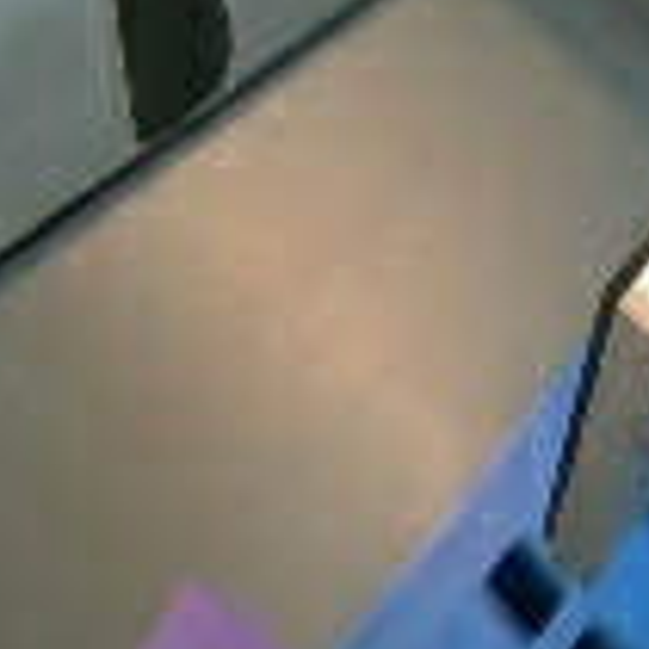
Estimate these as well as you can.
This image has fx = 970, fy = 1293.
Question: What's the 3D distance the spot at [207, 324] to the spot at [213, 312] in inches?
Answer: 0.2

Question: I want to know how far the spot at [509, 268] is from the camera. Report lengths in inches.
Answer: 18.1

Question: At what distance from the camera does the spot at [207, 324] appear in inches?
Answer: 16.7

